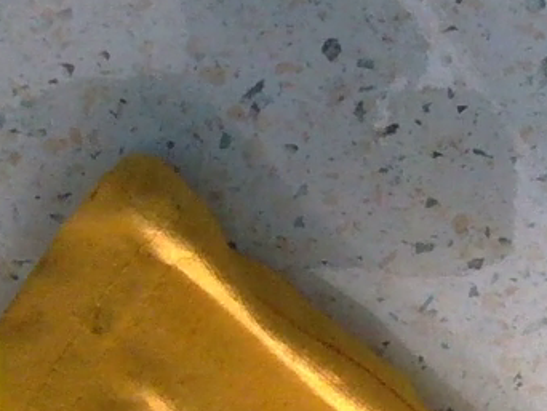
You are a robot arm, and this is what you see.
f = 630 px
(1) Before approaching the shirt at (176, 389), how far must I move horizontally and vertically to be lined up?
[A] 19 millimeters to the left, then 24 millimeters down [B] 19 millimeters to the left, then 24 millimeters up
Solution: [A] 19 millimeters to the left, then 24 millimeters down
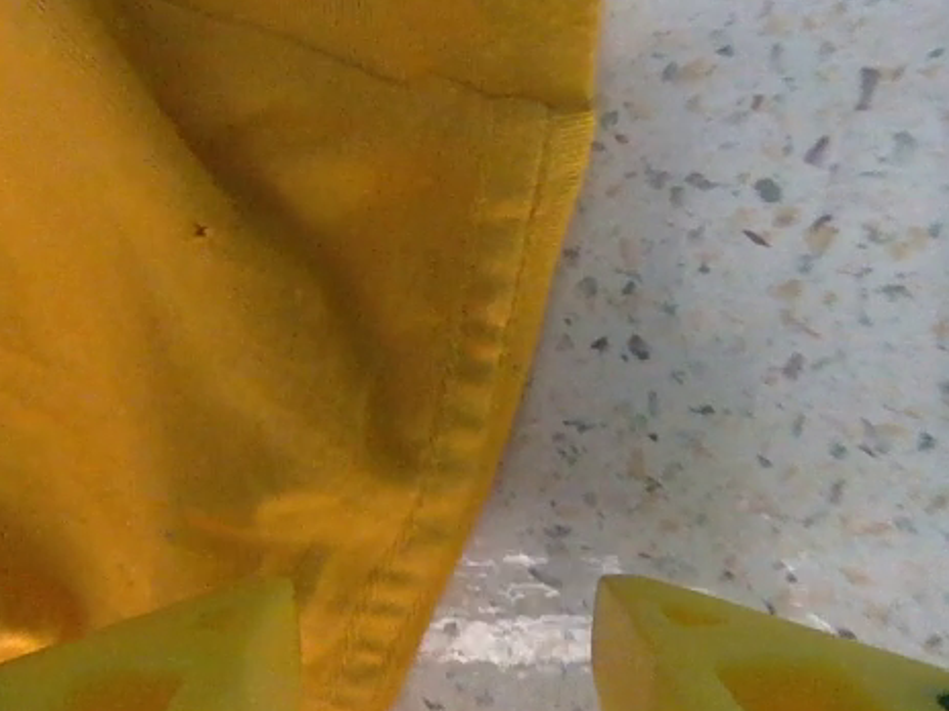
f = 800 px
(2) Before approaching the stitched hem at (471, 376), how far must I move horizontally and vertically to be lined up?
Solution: 3 millimeters to the right, then 20 millimeters up
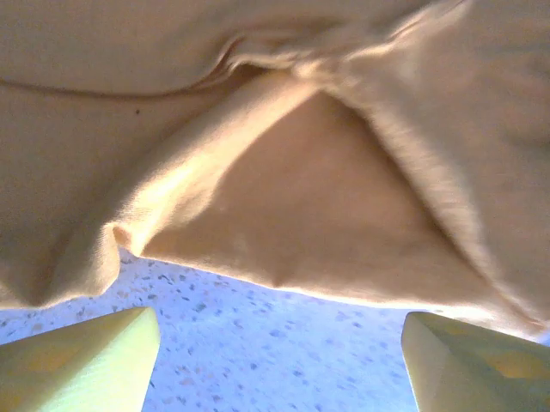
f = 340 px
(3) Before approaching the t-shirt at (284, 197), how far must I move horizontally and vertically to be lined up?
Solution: 1 millimeter to the right, then 9 millimeters up
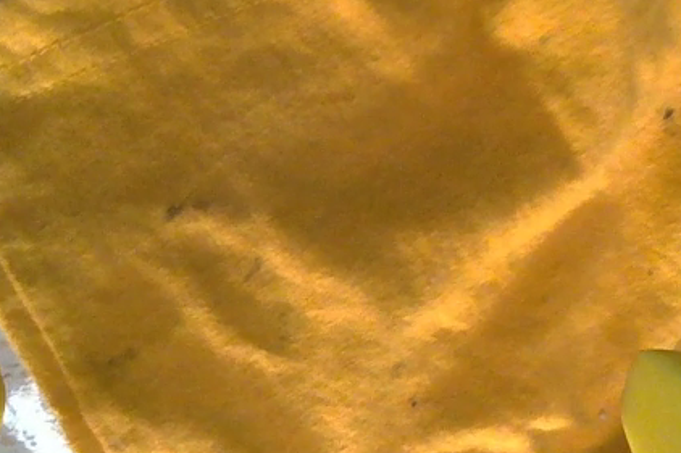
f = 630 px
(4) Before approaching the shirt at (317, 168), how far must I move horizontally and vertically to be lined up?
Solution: 1 millimeter to the right, then 5 millimeters up
